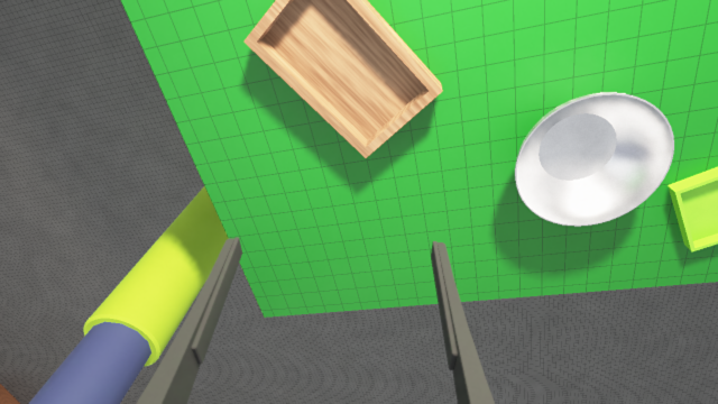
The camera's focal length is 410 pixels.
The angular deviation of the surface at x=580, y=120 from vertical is 89 deg.
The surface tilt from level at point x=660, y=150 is 64 deg.
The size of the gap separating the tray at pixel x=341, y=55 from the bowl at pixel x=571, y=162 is 6.7 cm.
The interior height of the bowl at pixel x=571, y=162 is 3.0 cm.
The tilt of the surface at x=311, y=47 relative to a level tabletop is 0 deg.
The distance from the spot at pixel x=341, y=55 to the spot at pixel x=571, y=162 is 19.7 cm.
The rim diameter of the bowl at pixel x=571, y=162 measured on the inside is 10.2 cm.
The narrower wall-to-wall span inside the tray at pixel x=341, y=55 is 6.3 cm.
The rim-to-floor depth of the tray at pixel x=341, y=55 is 1.5 cm.
